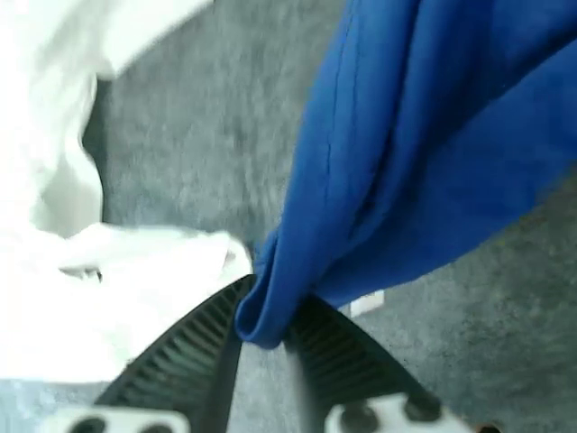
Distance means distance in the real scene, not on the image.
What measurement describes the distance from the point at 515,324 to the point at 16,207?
266mm

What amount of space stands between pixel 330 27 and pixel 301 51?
0.061 ft

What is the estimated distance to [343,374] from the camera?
0.091m

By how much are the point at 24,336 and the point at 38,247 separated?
1.75 inches

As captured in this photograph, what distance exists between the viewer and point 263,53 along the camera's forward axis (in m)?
0.213

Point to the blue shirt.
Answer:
(406, 153)

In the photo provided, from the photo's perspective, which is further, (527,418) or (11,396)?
(11,396)

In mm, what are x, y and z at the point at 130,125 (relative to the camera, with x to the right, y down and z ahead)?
(-88, -51, 230)

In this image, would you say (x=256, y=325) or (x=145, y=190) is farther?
(x=145, y=190)

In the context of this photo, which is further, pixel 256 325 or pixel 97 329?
pixel 97 329

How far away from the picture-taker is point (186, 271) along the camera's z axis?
0.217 meters

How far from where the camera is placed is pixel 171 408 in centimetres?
7.9

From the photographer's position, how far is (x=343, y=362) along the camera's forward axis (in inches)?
3.74

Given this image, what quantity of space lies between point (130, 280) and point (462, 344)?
18.6 cm

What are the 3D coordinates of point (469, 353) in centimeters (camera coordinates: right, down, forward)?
(10.0, 7.4, 22.4)

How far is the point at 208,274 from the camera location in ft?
0.701

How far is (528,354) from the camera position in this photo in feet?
0.723

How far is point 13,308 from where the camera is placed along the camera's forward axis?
19.3 centimetres
